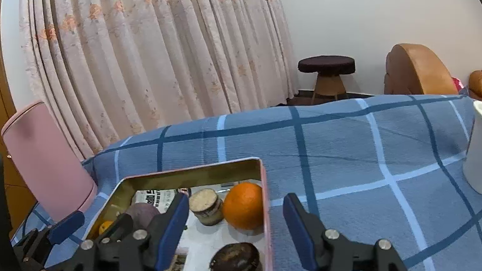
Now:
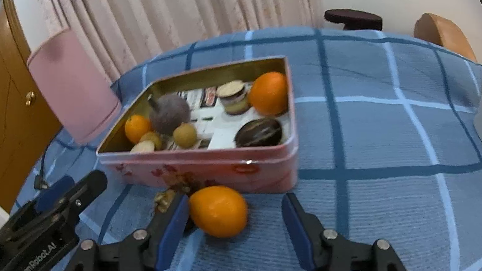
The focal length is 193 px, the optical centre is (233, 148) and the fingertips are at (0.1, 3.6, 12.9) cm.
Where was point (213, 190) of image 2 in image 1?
out of view
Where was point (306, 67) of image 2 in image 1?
[284, 160]
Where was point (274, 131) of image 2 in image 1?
[250, 266]
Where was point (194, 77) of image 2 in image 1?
[166, 175]
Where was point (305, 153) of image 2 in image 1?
out of view
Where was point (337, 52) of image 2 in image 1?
[317, 137]
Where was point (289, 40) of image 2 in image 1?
[265, 128]
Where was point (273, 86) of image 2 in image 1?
[247, 202]
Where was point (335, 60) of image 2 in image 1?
[315, 148]
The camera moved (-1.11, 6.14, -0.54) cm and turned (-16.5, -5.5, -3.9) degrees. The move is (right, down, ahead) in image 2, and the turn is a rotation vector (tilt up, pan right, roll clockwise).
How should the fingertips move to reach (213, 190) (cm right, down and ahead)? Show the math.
Match in image 1: out of view, so can't triangulate
Depth by eye ≈ 12.2 cm
Right of the camera ≈ -1.4 cm
Down from the camera ≈ 2.8 cm
From the fingertips = (right, down, depth) − fingertips = (-1.4, 2.8, 12.2) − (0.1, 3.6, 12.9) = (-1.5, -0.8, -0.7) cm
Between the fingers? maybe
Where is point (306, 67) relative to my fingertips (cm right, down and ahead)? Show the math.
Match in image 1: (284, 160)
Lens distortion: too large to triangulate
Depth by eye ≈ 22.7 cm
Right of the camera ≈ 9.7 cm
Down from the camera ≈ -10.7 cm
From the fingertips = (right, down, depth) − fingertips = (9.7, -10.7, 22.7) − (0.1, 3.6, 12.9) = (9.6, -14.3, 9.8) cm
Between the fingers? no
